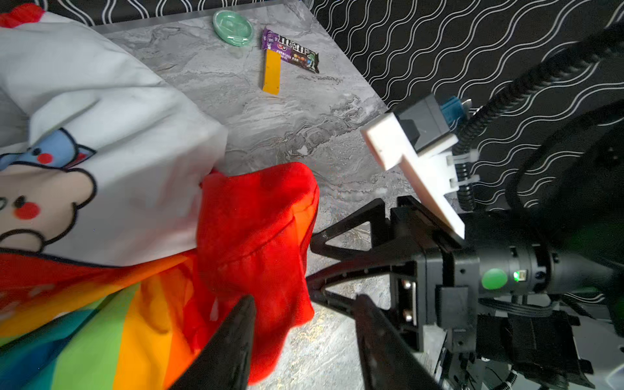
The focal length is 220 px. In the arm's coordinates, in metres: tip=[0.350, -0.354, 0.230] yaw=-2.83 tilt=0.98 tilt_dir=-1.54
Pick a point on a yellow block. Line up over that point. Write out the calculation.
Yellow block: pixel (274, 60)
Spot straight below the gripper: (239, 302)
Offset right in the picture: about 0.012 m
Offset up in the picture: about 0.396 m
Picture right, in the arm's axes = (cos(yaw), sin(yaw)) = (cos(-2.83), sin(-2.83)) = (-0.952, -0.307)
Picture up, in the arm's axes = (-sin(yaw), cos(yaw)) = (0.307, -0.952)
Move = offset right * picture right + offset up * picture up = 0.012 * (-0.952, -0.307) + 0.396 * (0.307, -0.952) = (0.110, -0.381) m
Target = tip + move = (0.350, -0.354) + (0.110, -0.381) = (0.460, -0.735) m
Length of the move = sqrt(0.110^2 + (-0.381)^2) = 0.397 m
Already lined up (within 0.02 m)? 0.397 >= 0.02, so no
